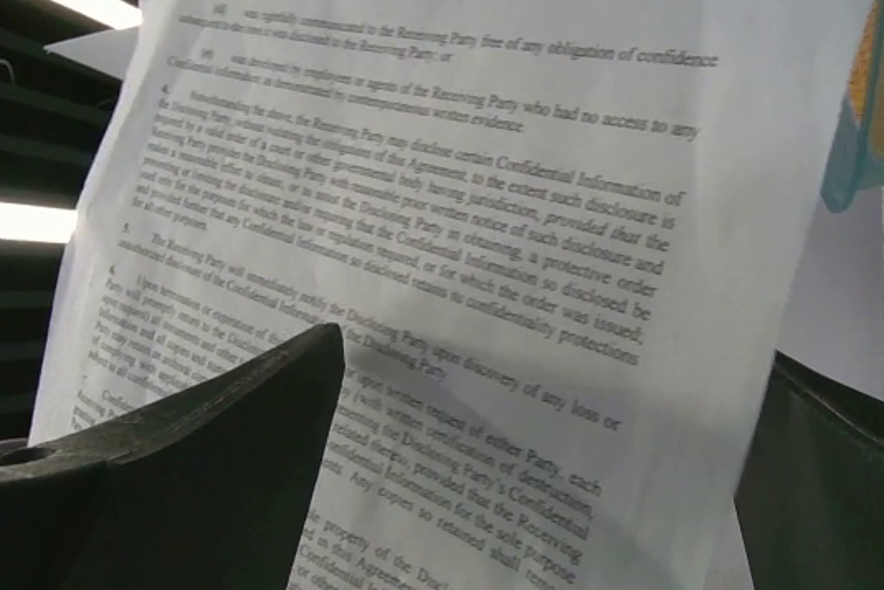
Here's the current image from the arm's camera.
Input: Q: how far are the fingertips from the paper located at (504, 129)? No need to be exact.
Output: 0.05 meters
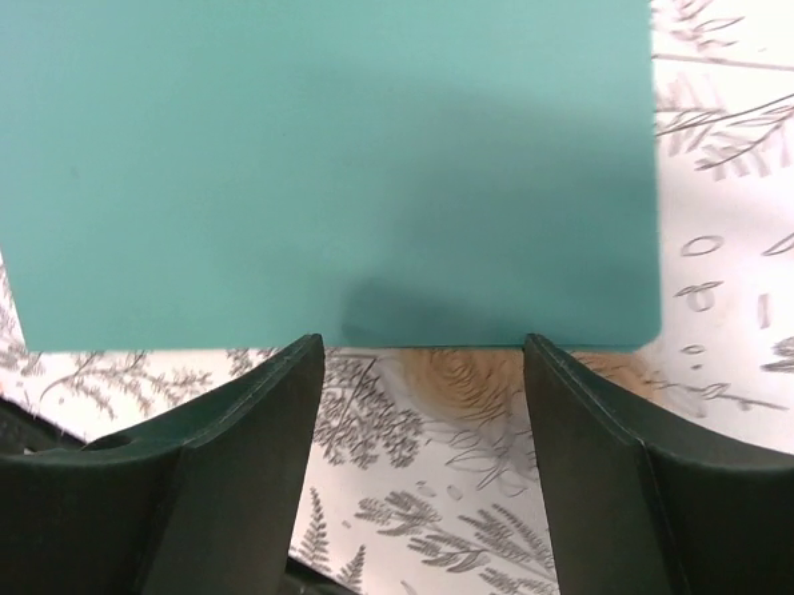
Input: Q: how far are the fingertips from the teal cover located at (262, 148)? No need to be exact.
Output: 0.08 meters
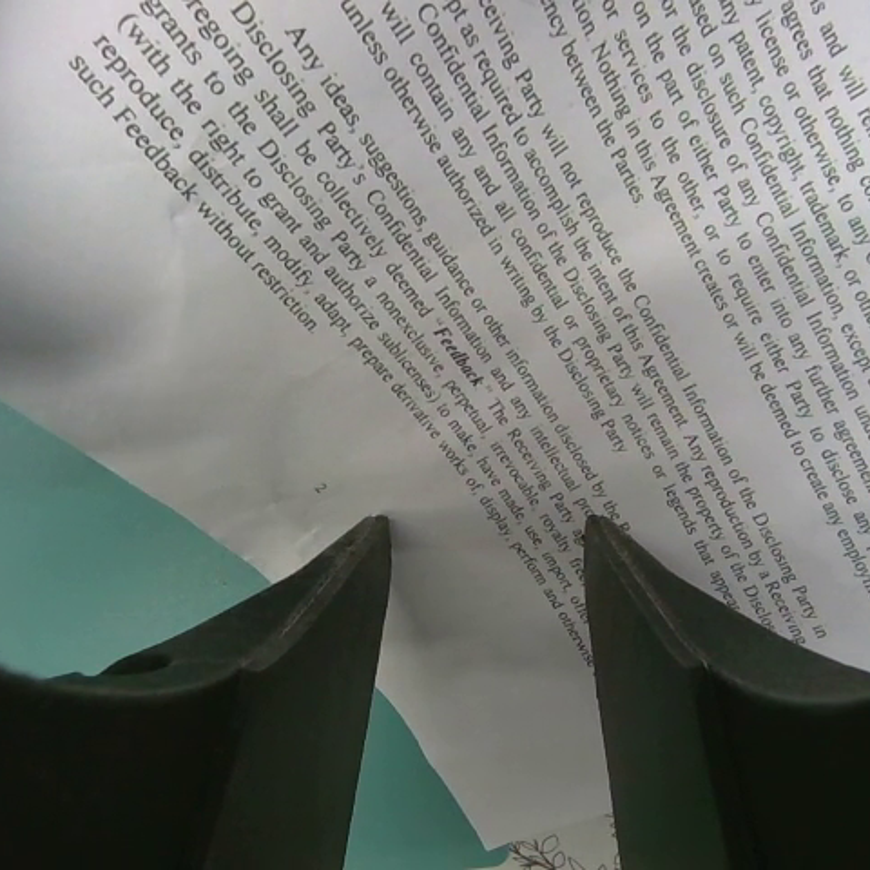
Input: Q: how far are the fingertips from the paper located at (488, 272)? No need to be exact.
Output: 0.05 meters
